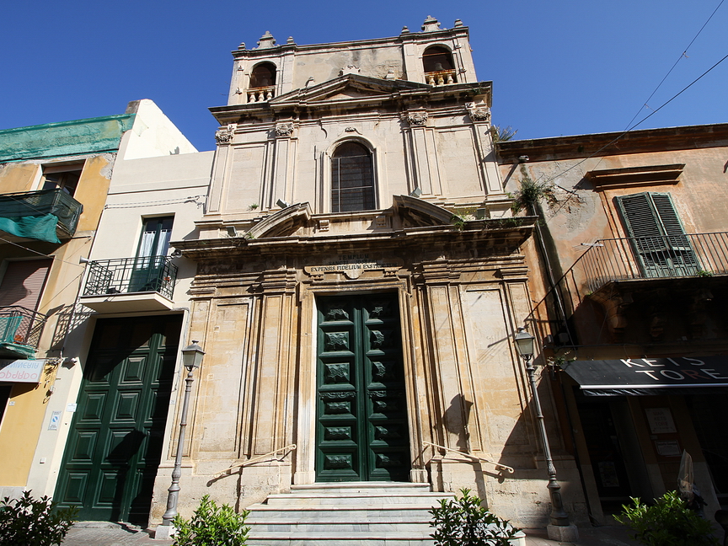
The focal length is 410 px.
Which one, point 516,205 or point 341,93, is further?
point 341,93

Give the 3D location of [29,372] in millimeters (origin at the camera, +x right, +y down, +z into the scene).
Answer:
(-7455, 2205, 8866)

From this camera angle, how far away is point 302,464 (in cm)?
775

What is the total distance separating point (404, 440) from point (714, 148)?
10.6 meters

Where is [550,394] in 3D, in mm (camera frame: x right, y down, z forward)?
(3539, 2313, 7837)

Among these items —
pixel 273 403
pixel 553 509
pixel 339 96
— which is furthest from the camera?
pixel 339 96

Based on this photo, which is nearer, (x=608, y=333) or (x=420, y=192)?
(x=608, y=333)

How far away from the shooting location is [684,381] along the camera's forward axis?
7.13 meters

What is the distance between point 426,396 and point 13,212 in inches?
439

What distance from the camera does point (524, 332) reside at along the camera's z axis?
24.2 feet

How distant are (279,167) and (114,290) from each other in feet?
16.5

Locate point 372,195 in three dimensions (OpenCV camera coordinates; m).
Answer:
(0.20, -2.03, 10.57)

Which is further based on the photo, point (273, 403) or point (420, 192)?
point (420, 192)

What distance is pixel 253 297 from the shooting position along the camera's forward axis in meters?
9.16

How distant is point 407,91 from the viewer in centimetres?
1139

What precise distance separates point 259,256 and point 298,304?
155 cm

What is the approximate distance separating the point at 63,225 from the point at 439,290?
9709 millimetres

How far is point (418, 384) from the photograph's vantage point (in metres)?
8.14

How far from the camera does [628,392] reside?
6967 millimetres

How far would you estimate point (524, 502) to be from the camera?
707cm

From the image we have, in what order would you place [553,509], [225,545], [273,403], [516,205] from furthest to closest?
[516,205] → [273,403] → [553,509] → [225,545]

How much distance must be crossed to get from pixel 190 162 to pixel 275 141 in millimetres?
2471

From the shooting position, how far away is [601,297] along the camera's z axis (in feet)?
27.6
